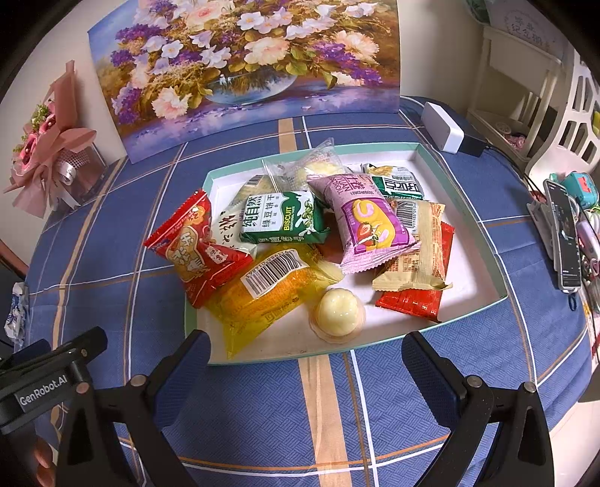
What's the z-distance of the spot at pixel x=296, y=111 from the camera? 13.9 inches
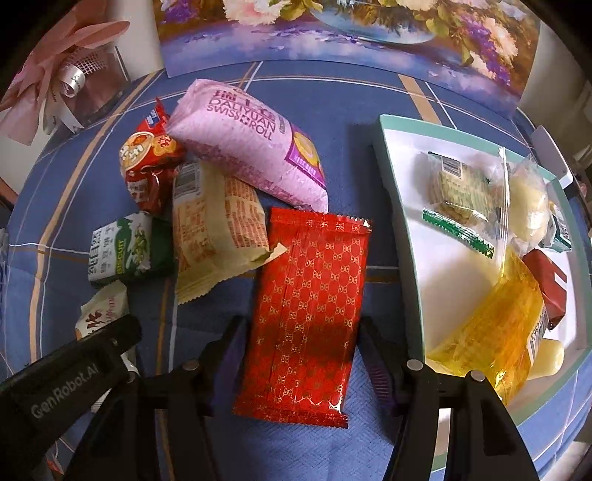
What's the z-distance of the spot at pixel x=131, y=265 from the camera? 4.1 inches
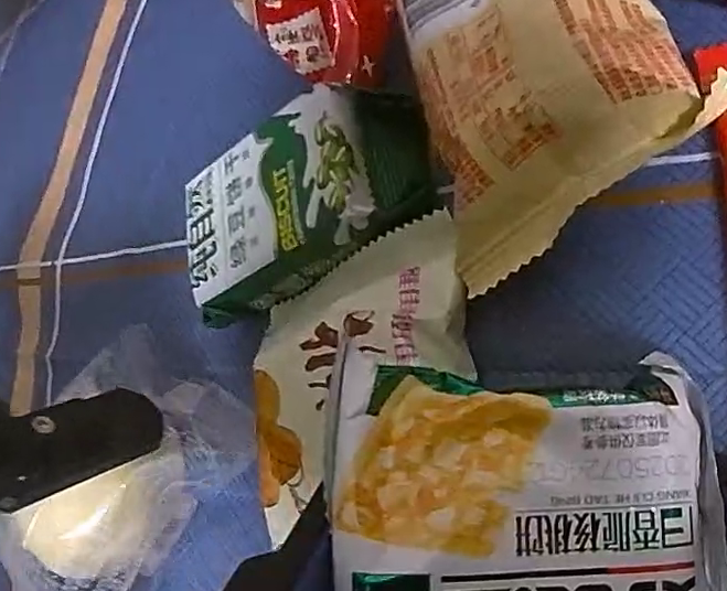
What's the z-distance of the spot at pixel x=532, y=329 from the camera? 5.4 inches
